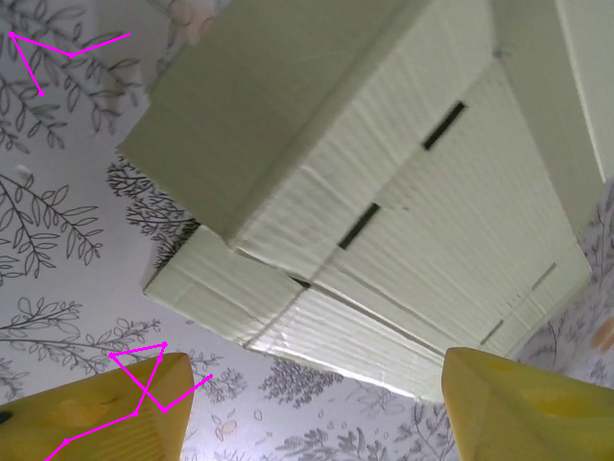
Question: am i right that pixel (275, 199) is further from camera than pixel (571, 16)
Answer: No.

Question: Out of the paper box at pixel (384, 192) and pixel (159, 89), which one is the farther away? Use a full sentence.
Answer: In this photo, of the paper box at pixel (384, 192) and pixel (159, 89), the more distant one is the paper box at pixel (384, 192).

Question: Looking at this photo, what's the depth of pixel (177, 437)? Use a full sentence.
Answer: The range from the camera to pixel (177, 437) is 9 centimetres.

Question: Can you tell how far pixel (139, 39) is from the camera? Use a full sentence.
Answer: The camera's distance to pixel (139, 39) comes out to 10 centimetres.

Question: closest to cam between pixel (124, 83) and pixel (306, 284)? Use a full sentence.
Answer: In this photo, of pixel (124, 83) and pixel (306, 284), the one closer to the camera is pixel (124, 83).

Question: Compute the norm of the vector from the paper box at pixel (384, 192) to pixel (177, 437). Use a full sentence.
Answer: The Euclidean distance from the paper box at pixel (384, 192) to pixel (177, 437) measures 9 centimetres.

